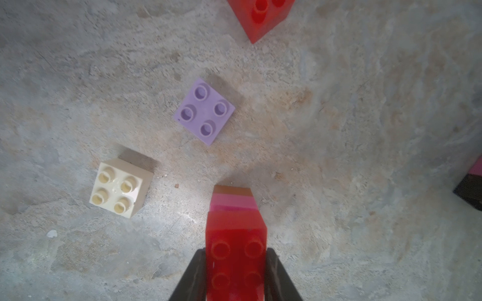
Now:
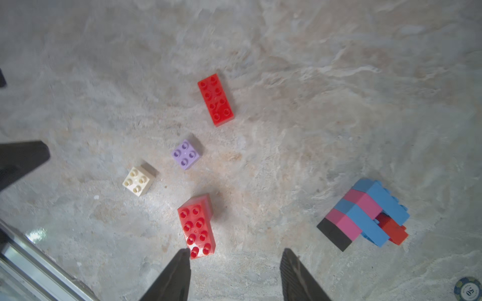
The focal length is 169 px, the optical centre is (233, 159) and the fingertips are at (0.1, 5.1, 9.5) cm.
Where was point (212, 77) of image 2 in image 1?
out of view
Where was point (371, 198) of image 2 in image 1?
out of view
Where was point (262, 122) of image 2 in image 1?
[346, 11]
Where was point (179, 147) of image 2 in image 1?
[190, 99]
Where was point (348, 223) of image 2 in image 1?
out of view
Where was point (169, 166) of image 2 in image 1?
[174, 145]
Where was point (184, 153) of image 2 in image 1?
[203, 110]
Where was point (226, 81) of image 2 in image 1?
out of view
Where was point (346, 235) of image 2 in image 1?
out of view
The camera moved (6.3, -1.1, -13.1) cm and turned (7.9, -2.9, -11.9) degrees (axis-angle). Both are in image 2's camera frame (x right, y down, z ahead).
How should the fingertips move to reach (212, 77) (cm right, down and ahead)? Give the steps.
Same point in image 1: out of view, so can't triangulate
Depth ≈ 24.6 cm
Right of the camera ≈ -3.1 cm
Down from the camera ≈ -11.1 cm
Offset = (right, down, depth) - fingertips = (-3.1, -11.1, 24.6) - (0.1, 5.1, 9.5) = (-3.2, -16.2, 15.1) cm
Between the fingers? no
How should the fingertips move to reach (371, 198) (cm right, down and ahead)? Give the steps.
Same point in image 1: out of view, so can't triangulate
Depth ≈ 23.0 cm
Right of the camera ≈ 18.8 cm
Down from the camera ≈ 4.9 cm
Offset = (right, down, depth) - fingertips = (18.8, 4.9, 23.0) - (0.1, 5.1, 9.5) = (18.7, -0.2, 13.5) cm
Between the fingers? no
